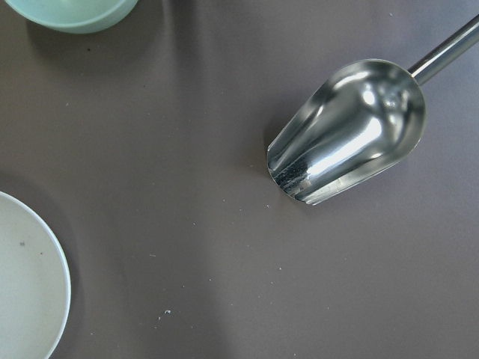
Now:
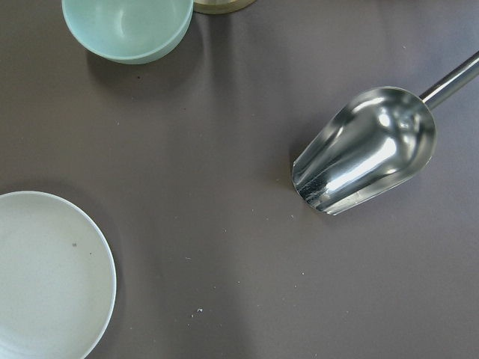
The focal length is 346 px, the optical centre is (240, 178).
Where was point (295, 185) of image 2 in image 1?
[270, 171]
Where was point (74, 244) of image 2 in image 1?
[22, 244]
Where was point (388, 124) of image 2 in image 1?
[372, 102]
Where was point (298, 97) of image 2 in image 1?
[273, 72]
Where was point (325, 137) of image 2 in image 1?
[303, 118]
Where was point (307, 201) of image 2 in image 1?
[285, 189]
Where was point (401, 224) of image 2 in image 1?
[386, 212]
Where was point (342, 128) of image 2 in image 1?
[322, 107]
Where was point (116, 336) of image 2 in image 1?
[75, 343]
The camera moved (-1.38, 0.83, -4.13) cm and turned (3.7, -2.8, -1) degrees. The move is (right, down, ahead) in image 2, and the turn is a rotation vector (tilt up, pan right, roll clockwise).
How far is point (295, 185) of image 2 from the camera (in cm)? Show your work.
Same point in image 1: (270, 171)
Lens distortion: small
Without the rotation = (270, 171) rotated by (-3.7, 2.8, 1) degrees = (287, 194)
Parallax in y = 194 - 185 = 9 px, too small to triangulate
Depth by eye: about 37.7 cm
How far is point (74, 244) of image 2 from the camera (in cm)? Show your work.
Same point in image 1: (22, 244)
Lens distortion: small
Without the rotation = (22, 244) rotated by (-3.7, 2.8, 1) degrees = (41, 262)
Parallax in x = 41 - 74 = -33 px
Pixels from centre = 41 - 240 = -199 px
Depth = (focal length * move right - pixels from centre * move ahead) / parallax = (346 * (-1.38) - (-199) * (-4.13)) / (-33) = (-477.48 - 821.87) / (-33) = -1299.35 / (-33) = 39.4 cm
